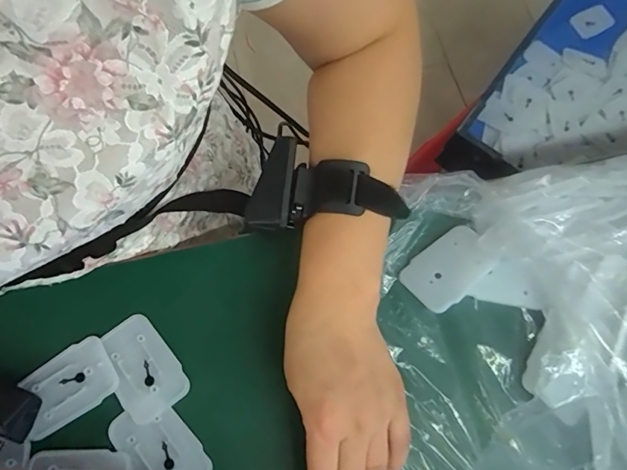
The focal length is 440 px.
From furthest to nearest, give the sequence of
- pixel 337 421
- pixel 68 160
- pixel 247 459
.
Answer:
1. pixel 247 459
2. pixel 337 421
3. pixel 68 160

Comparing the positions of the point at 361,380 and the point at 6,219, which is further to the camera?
the point at 361,380

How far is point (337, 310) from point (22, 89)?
0.641ft

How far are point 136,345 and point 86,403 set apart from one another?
0.049 meters

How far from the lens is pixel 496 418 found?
0.315 m

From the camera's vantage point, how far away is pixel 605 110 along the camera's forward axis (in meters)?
0.682

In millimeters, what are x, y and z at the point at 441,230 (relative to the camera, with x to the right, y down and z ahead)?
(100, -4, 359)

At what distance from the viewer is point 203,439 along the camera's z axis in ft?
0.985

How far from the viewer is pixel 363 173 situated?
0.279 m

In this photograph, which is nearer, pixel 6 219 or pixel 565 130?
pixel 6 219

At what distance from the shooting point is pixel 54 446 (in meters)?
0.286

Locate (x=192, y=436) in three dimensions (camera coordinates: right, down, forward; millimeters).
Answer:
(-84, 139, 299)

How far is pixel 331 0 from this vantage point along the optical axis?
0.262 metres

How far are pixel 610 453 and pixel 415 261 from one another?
170 millimetres

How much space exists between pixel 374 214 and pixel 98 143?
0.541 feet

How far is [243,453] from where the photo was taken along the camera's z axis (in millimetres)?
301

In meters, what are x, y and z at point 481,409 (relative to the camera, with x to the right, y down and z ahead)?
(0.115, 0.121, 0.317)

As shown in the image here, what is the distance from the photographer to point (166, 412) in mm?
300

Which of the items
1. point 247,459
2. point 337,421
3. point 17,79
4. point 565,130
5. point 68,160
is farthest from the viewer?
point 565,130

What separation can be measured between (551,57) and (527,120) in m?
0.135

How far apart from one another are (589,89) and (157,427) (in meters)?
0.742

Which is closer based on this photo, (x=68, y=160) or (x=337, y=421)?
(x=68, y=160)

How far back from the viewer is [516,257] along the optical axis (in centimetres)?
32.0
